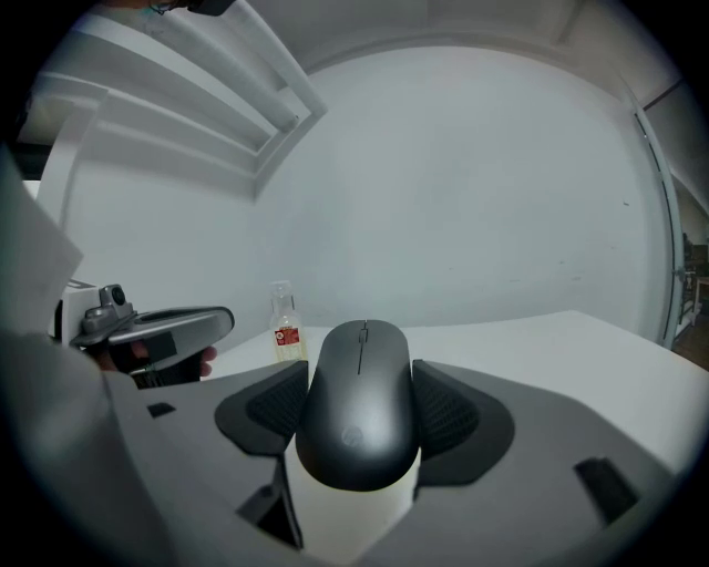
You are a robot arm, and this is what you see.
- the depth at the dark grey computer mouse at x=359, y=403, in millimetres?
- 67 mm
- camera distance: the spot at pixel x=492, y=186 less than the spot at pixel x=277, y=411? Write 1 for yes and 0 for no.
- 0
- Compute the norm of the vector from the dark grey computer mouse at x=359, y=403 to the spot at pixel x=492, y=186. In millimetres, please.
- 837 mm
- Estimate depth: the spot at pixel x=233, y=271. In millimetres, please.
- 734 mm
